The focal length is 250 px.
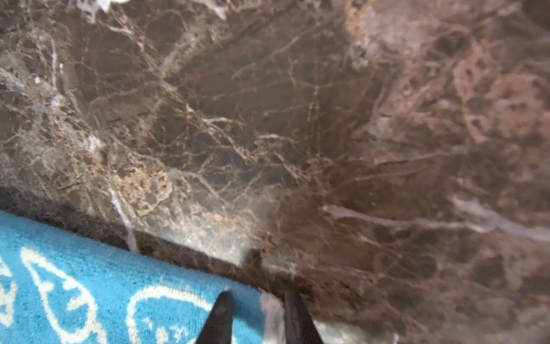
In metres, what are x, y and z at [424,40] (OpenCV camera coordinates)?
(0.042, -0.035, 0.074)

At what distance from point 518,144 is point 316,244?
0.06 metres

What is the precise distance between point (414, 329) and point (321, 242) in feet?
0.13

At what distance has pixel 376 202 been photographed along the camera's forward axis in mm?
86

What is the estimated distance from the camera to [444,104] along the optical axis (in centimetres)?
7.6

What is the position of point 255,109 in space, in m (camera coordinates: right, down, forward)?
(-0.007, -0.020, 0.088)

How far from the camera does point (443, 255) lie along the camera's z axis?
8.5 cm

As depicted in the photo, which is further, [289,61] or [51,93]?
[51,93]

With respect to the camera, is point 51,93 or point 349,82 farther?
point 51,93

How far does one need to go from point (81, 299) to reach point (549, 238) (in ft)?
0.56

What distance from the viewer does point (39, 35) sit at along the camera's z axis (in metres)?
0.10

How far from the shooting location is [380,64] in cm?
7.7

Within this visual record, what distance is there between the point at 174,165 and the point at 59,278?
75 millimetres

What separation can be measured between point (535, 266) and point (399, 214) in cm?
3.8

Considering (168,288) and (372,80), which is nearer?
(372,80)

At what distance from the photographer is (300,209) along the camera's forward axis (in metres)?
0.09

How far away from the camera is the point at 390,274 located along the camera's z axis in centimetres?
9.0

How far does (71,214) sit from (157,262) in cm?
5.3

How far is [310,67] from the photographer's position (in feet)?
0.27

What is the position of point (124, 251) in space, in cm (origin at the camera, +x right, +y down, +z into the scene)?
(-6.8, 3.3, 11.0)

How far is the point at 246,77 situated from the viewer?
8.6 cm
